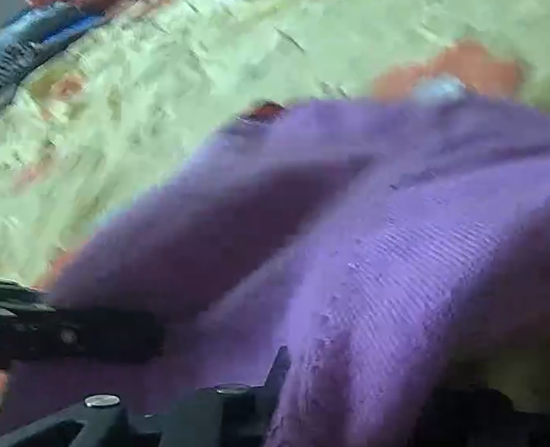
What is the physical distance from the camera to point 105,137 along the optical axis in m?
0.544

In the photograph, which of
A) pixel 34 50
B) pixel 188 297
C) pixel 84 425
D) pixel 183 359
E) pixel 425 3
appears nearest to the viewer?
pixel 84 425

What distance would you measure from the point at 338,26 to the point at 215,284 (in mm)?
295

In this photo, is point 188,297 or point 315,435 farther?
point 188,297

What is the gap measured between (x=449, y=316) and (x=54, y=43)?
3.457ft

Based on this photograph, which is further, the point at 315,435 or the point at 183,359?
the point at 183,359

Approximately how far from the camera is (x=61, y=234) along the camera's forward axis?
441mm

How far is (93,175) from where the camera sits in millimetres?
491

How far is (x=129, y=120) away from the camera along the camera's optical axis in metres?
0.539

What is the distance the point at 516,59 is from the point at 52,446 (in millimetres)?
287

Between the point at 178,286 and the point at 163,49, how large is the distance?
488 millimetres

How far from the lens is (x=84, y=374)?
200 mm

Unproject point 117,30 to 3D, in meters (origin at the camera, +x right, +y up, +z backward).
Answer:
(-0.248, 0.294, -0.865)

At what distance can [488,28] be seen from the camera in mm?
328

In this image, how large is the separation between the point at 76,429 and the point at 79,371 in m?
0.125

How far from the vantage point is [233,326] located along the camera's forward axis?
19.1 cm

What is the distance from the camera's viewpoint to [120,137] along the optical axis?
0.523 m

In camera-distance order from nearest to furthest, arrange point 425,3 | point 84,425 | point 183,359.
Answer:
point 84,425 → point 183,359 → point 425,3

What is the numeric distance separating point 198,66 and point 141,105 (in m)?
0.066

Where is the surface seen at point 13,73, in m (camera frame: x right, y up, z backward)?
(-0.560, 0.313, -1.155)

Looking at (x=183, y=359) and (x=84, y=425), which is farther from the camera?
(x=183, y=359)

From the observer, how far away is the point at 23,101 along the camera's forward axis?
2.655 feet

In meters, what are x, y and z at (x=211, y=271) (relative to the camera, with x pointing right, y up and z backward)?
(-0.024, -0.018, -0.225)
